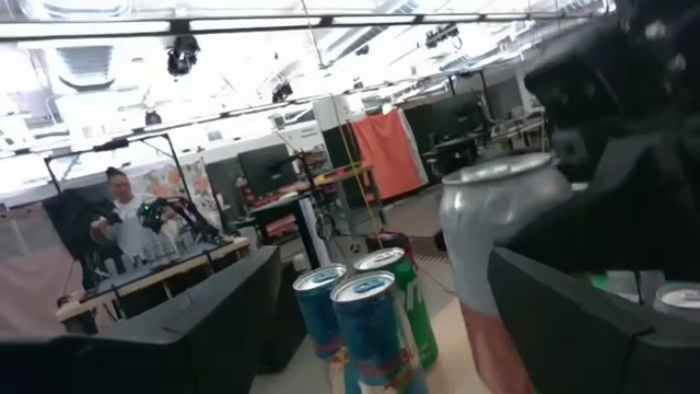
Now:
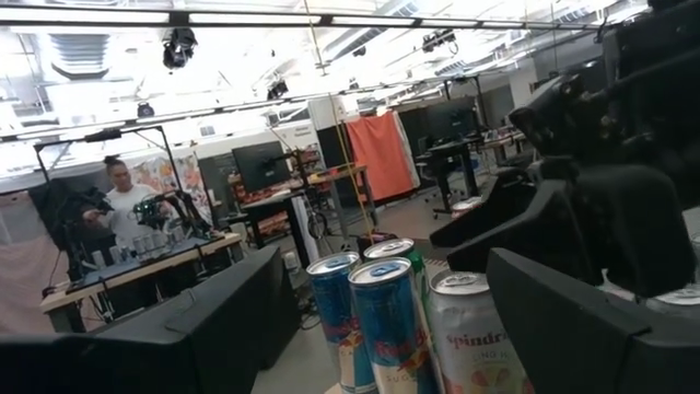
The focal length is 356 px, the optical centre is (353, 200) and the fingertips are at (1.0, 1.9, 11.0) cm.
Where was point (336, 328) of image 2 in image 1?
[324, 345]
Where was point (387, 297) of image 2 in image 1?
[370, 315]
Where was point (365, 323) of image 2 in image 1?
[350, 341]
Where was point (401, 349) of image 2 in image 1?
[386, 368]
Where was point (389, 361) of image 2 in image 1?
[375, 381]
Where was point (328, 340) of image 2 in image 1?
[318, 357]
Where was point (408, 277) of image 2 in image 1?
[391, 293]
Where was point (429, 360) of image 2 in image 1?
[416, 379]
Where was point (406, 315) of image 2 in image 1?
[389, 334]
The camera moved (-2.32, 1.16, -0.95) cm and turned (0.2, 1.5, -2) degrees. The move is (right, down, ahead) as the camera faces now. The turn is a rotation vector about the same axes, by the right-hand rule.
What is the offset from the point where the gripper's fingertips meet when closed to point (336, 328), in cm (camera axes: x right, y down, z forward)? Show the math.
In image 1: (324, 345)
Lens distortion: small
Without the rotation = (324, 345) rotated by (-0.2, -1.5, 2) degrees = (309, 346)
Disparity in x = 309 − 336 = -27 px
Pixels from centre = 309 − 353 = -44 px
Depth = (focal length × move right − pixels from centre × move ahead) / disparity = (356 × (-2.32) − (-44) × (-0.95)) / (-27) = (-825.92 − 41.8) / (-27) = -867.72 / (-27) = 32.1 cm
Right of the camera ≈ -1.5 cm
Down from the camera ≈ 11.7 cm
From the fingertips = (right, down, depth) − fingertips = (-1.5, 11.7, 32.1) − (1.0, 1.9, 11.0) = (-2.5, 9.8, 21.1) cm
Between the fingers? no
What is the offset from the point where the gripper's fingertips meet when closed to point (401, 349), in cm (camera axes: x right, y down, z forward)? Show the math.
In image 1: (386, 368)
Lens distortion: small
Without the rotation = (386, 368) rotated by (-0.2, -1.5, 2) degrees = (371, 370)
Disparity in x = 371 − 401 = -30 px
Pixels from centre = 371 − 353 = 18 px
Depth = (focal length × move right − pixels from centre × move ahead) / disparity = (356 × (-2.32) − 18 × (-0.95)) / (-30) = (-825.92 − (-17.1)) / (-30) = -808.82 / (-30) = 27.0 cm
Right of the camera = (x − centre x) × depth / focal length = (401 − 353) × 27.0 / 356 = 3.6 cm
Down from the camera = (y − centre y) × depth / focal length = (349 − 200) × 27.0 / 356 = 11.3 cm
From the fingertips = (right, down, depth) − fingertips = (3.6, 11.3, 27.0) − (1.0, 1.9, 11.0) = (2.6, 9.4, 16.0) cm
Between the fingers? no
